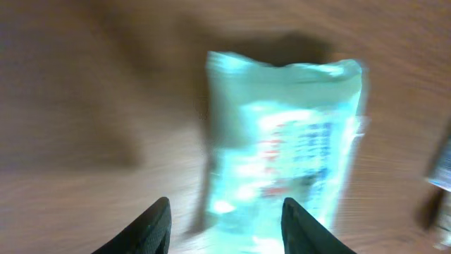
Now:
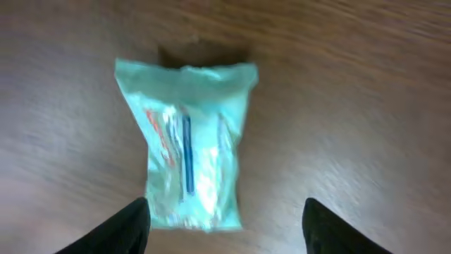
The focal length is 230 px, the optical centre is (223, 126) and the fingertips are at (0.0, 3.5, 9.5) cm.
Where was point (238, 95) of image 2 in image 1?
[354, 95]
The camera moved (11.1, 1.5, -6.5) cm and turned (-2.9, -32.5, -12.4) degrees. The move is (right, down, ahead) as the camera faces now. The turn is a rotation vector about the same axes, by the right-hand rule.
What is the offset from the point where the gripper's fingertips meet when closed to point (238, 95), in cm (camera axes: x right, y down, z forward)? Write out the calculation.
Same point in image 1: (354, 95)
Lens distortion: small
Corrected for the turn = (354, 95) rotated by (2.9, 32.5, 12.4) degrees = (672, 128)
Shift in x = 672 - 238 = 434 px
Pixels from centre = 672 - 223 = 449 px
Depth = (focal length * move right - pixels from centre * move ahead) / shift = (230 * 11.1 - 449 * (-6.5)) / 434 = (2553 - (-2918.5)) / 434 = 5471.5 / 434 = 12.6 cm
Right of the camera = (x - centre x) * depth / focal length = (238 - 223) * 12.6 / 230 = 0.8 cm
Down from the camera = (y - centre y) * depth / focal length = (95 - 126) * 12.6 / 230 = -1.7 cm
From the fingertips = (right, down, depth) - fingertips = (0.8, -1.7, 12.6) - (0.0, 3.5, 9.5) = (0.8, -5.2, 3.1) cm
Is that point where the fingertips would close? no
